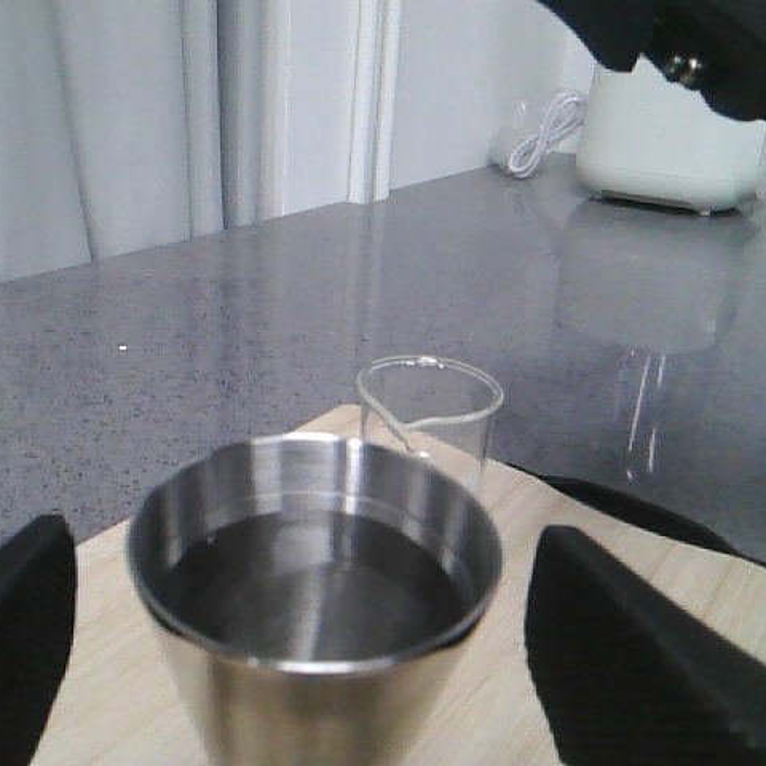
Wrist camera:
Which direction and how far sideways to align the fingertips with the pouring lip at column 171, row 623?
That's 0.6 inches left.
